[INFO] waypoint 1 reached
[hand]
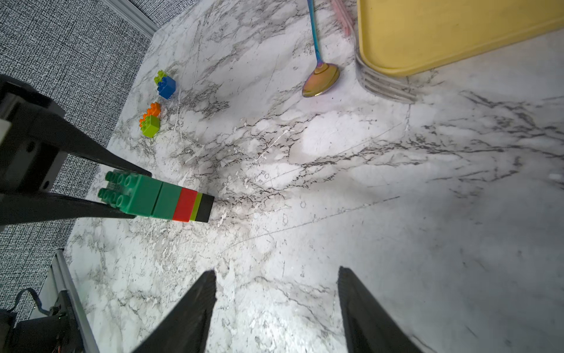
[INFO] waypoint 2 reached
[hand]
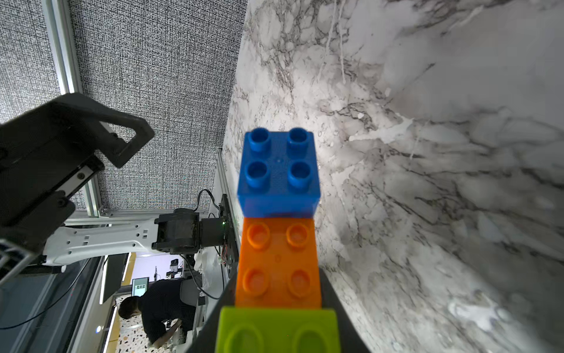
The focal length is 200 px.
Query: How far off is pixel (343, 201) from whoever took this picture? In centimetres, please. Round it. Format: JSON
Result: {"estimate_cm": 16}
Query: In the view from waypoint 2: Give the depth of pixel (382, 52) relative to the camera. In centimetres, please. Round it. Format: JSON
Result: {"estimate_cm": 14}
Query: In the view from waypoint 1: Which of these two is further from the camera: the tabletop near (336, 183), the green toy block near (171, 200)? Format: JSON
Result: {"estimate": "green toy block"}
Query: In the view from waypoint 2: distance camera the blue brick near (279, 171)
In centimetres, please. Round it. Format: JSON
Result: {"estimate_cm": 8}
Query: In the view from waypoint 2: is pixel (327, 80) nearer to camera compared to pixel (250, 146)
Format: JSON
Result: {"estimate": false}
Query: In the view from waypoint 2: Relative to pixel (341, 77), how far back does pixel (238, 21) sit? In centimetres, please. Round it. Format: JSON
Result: {"estimate_cm": 40}
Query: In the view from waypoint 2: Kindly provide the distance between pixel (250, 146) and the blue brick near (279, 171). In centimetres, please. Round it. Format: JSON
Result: {"estimate_cm": 2}
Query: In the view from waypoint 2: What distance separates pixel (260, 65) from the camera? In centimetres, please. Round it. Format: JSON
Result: {"estimate_cm": 37}
